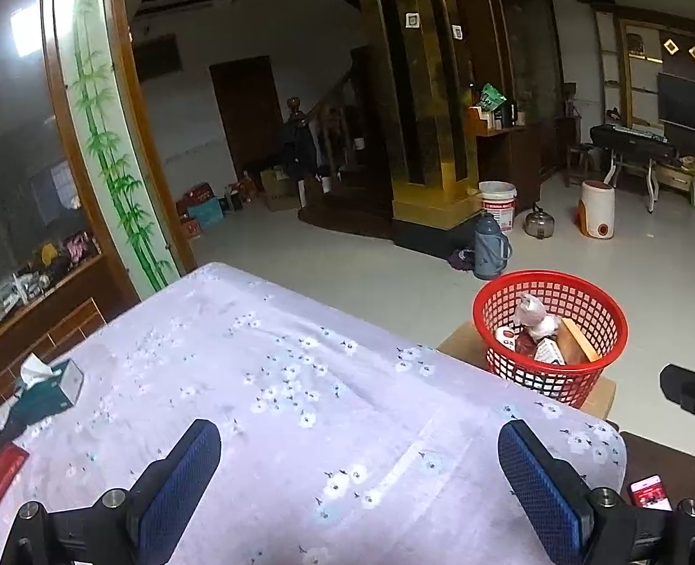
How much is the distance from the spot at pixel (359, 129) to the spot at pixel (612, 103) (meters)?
~3.65 m
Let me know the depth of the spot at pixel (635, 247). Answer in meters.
~1.96 m
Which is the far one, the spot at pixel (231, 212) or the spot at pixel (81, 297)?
the spot at pixel (231, 212)
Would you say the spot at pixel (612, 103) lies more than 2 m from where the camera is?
yes
